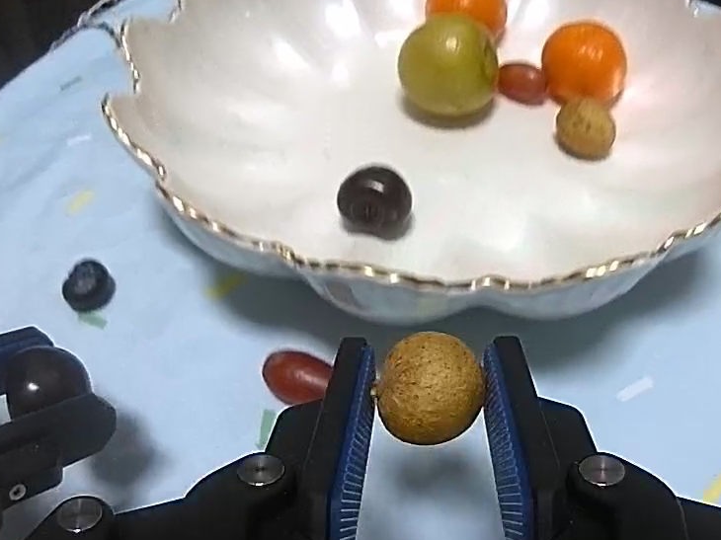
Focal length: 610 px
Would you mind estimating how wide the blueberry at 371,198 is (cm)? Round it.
3 cm
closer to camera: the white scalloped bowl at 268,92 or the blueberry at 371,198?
the blueberry
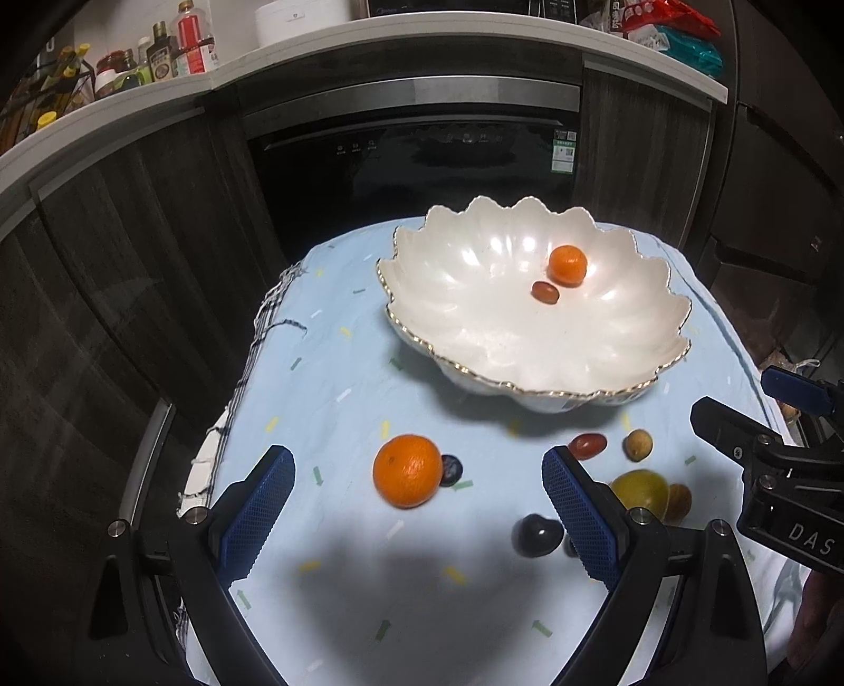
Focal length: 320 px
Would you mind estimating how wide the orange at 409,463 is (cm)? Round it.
4 cm
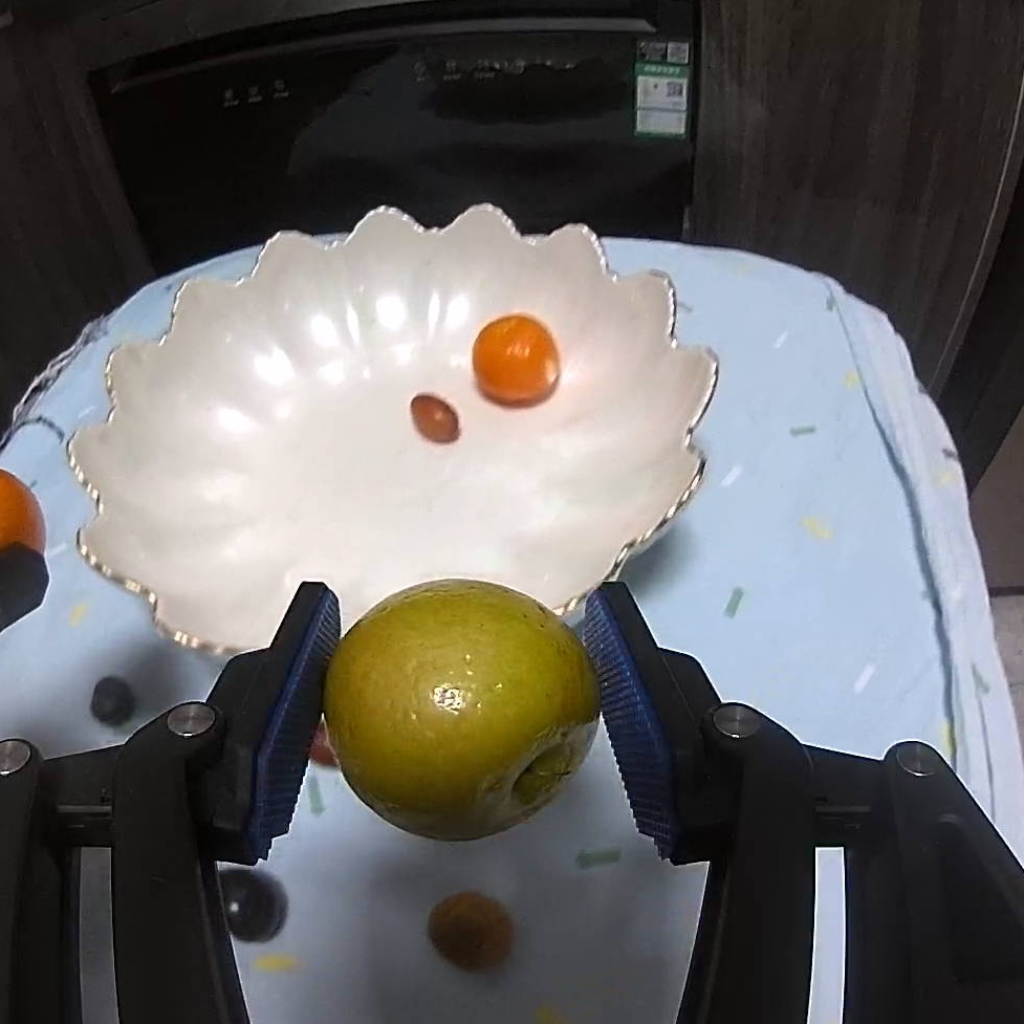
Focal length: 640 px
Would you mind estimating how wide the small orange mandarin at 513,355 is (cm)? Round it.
4 cm
